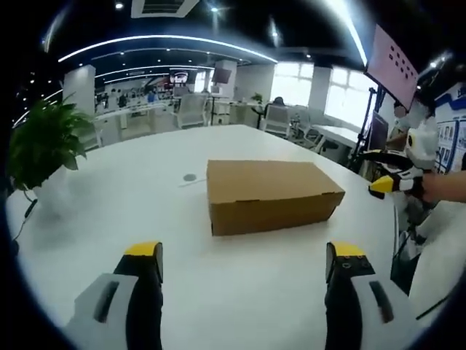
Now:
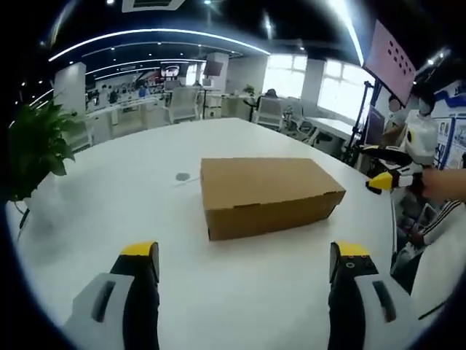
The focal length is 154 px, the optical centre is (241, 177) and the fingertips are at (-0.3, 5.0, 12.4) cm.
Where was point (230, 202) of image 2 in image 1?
[232, 198]
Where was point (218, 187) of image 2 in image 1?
[224, 185]
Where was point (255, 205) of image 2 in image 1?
[255, 201]
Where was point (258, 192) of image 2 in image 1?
[260, 190]
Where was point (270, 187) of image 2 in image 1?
[271, 186]
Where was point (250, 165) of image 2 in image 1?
[254, 167]
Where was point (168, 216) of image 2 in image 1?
[174, 213]
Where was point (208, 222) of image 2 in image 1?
[212, 217]
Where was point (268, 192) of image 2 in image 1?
[269, 191]
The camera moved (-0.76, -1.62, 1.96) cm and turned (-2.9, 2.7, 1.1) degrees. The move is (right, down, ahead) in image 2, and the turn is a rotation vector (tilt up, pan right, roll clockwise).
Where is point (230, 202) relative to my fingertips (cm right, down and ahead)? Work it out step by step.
In image 1: (232, 198)
Lens distortion: small
With the camera's turn undone = (232, 198) rotated by (2.9, -2.7, -1.1) degrees = (225, 190)
Parallax in y = 190 - 202 = -12 px
Pixels from centre = 190 - 177 = 13 px
Depth = (focal length * move down - pixels from centre * move ahead) / parallax = (154 * (-1.62) - 13 * 1.96) / (-12) = (-249.48 - 25.48) / (-12) = -274.96 / (-12) = 22.9 cm
Right of the camera = (x - centre x) * depth / focal length = (230 - 241) * 22.9 / 154 = -1.6 cm
Down from the camera = (y - centre y) * depth / focal length = (202 - 177) * 22.9 / 154 = 3.7 cm
Offset = (right, down, depth) - fingertips = (-1.6, 3.7, 22.9) - (-0.3, 5.0, 12.4) = (-1.3, -1.3, 10.5) cm
Would closing now pinch that exact spot? no
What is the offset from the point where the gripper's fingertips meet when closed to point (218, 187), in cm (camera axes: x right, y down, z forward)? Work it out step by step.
In image 1: (224, 185)
Lens distortion: small
With the camera's turn undone = (224, 185) rotated by (2.9, -2.7, -1.1) degrees = (217, 178)
Parallax in y = 178 - 187 = -9 px, too small to triangulate
Estimated depth: about 25.3 cm
Right of the camera = (x - centre x) * depth / focal length = (218 - 241) * 25.3 / 154 = -3.8 cm
Down from the camera = (y - centre y) * depth / focal length = (187 - 177) * 25.3 / 154 = 1.6 cm
Offset = (right, down, depth) - fingertips = (-3.8, 1.6, 25.3) - (-0.3, 5.0, 12.4) = (-3.5, -3.4, 12.9) cm
Would closing now pinch that exact spot? no
